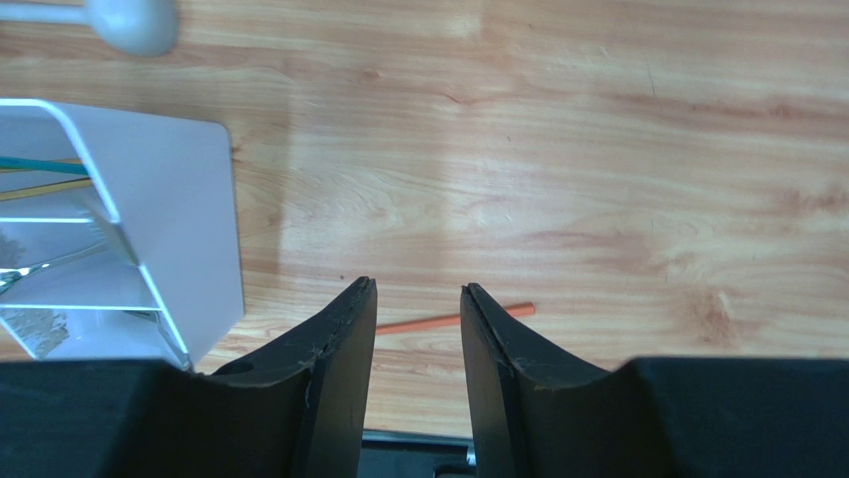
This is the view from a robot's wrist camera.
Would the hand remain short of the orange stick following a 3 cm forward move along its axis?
Yes.

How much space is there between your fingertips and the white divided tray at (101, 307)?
About 17.8 cm.

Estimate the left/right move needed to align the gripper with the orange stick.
0.3 cm to the left.

